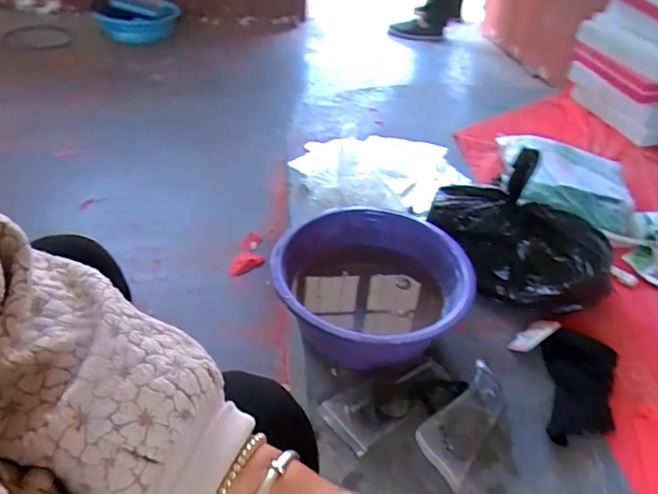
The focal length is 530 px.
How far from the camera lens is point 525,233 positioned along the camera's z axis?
86.8cm

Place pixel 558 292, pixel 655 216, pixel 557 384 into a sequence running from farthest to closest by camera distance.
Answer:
pixel 655 216 > pixel 558 292 > pixel 557 384

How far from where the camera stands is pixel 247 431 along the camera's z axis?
12.21 inches

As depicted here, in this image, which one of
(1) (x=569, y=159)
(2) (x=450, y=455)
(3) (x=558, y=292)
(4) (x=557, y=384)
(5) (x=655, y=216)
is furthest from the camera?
(1) (x=569, y=159)

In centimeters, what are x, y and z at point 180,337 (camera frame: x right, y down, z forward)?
(-8.7, 5.4, 31.8)

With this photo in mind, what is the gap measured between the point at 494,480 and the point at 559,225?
17.24 inches

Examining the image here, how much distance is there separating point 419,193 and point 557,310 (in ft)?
1.37

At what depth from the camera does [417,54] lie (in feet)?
9.07

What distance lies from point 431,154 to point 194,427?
1046 mm

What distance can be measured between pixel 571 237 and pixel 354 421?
1.552 ft

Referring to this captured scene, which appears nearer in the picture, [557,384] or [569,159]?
[557,384]

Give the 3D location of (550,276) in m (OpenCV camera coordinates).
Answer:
(0.365, 0.049, 0.849)

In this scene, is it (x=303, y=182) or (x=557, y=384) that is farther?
(x=303, y=182)

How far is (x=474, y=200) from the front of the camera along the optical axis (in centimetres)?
90.6

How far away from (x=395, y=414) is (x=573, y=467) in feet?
0.76

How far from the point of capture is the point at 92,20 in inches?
77.72

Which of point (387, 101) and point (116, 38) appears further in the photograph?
point (116, 38)

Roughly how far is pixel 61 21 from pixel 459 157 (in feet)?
5.37

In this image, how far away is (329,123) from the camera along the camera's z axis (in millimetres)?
1442

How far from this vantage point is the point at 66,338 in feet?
0.96

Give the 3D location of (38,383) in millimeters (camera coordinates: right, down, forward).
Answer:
(-152, 72, 286)

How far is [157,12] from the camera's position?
1930 mm

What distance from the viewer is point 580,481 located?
2.096ft
